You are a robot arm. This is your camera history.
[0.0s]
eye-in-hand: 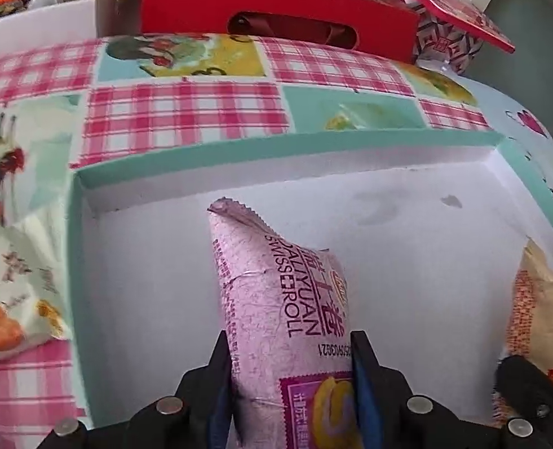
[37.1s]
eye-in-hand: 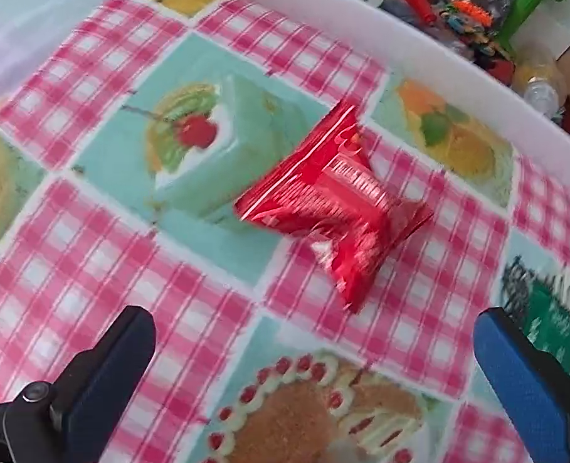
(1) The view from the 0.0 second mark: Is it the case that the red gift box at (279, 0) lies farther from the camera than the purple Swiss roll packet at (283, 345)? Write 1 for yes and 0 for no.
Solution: 1
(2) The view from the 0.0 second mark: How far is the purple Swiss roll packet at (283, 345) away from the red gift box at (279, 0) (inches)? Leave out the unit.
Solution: 14.0
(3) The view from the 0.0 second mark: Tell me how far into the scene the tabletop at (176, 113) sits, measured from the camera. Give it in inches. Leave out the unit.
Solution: 7.7
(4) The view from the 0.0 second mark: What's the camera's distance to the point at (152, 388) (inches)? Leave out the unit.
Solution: 4.5
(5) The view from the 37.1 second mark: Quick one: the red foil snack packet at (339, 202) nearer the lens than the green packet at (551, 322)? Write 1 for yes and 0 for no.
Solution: 1
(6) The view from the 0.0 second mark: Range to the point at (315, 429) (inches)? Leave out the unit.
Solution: 3.3
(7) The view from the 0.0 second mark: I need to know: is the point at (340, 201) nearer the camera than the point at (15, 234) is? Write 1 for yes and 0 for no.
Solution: 0
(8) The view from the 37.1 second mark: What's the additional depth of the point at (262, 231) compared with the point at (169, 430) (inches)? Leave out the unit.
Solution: 1.9
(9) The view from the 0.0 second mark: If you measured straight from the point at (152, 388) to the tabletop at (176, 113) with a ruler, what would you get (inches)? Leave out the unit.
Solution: 6.0
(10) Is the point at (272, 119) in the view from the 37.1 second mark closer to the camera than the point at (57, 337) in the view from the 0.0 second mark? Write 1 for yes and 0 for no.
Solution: 0
